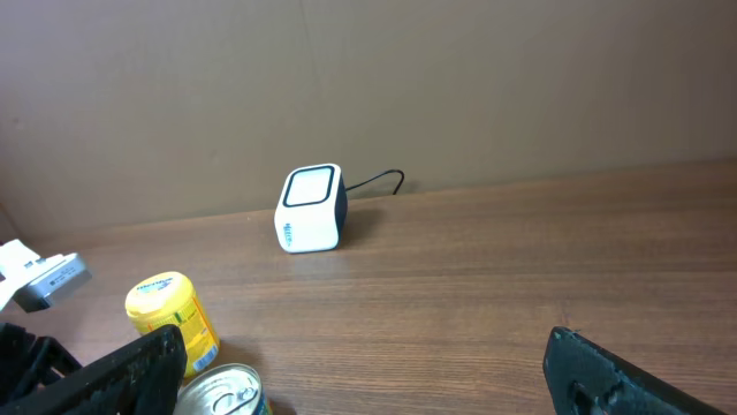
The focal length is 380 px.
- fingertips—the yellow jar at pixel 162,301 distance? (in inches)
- about 11.9 inches
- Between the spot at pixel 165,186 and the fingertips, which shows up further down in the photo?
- the fingertips
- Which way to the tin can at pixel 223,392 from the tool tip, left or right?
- left
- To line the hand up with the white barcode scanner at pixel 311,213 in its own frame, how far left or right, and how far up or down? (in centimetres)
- left by 7.6 centimetres, then down by 15.1 centimetres
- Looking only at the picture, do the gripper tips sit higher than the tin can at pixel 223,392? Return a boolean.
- true
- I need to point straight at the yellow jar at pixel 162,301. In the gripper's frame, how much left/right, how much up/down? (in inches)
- left by 7.1 inches, then down by 5.7 inches
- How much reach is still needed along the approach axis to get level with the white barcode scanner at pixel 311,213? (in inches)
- about 15.3 inches
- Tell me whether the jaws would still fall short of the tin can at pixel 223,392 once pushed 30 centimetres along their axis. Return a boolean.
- false
